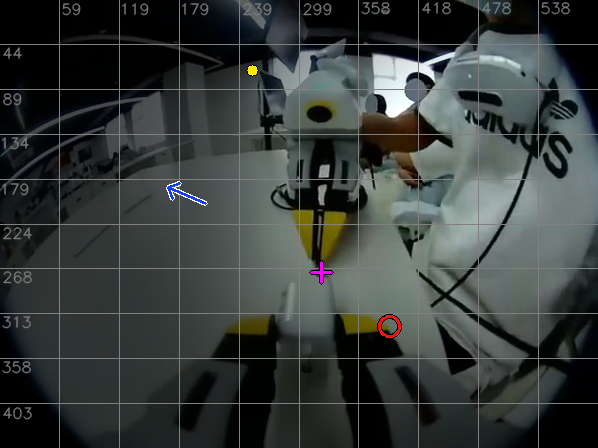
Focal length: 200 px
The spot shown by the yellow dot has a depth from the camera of 383.8 centimeters.
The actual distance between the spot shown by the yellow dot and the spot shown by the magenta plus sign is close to 557.3 centimeters.
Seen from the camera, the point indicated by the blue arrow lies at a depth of 48.4 centimeters.
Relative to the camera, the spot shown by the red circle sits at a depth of 13.1 centimeters.
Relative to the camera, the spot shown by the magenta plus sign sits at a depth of 19.0 centimeters.
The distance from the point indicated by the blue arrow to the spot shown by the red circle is 61.8 centimeters.
